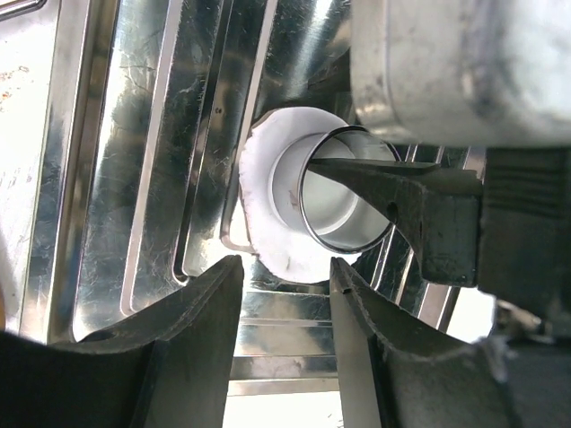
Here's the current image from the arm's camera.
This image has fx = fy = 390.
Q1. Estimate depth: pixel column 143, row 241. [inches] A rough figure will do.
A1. Roughly 8 inches.

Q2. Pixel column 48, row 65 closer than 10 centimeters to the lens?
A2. no

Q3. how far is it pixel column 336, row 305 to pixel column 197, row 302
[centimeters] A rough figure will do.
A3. approx 4 centimeters

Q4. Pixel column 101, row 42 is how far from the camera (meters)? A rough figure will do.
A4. Maybe 0.17 meters.

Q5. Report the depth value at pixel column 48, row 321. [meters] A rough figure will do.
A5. Its depth is about 0.19 meters.

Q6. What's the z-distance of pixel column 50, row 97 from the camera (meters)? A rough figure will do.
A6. 0.17 meters, roughly.

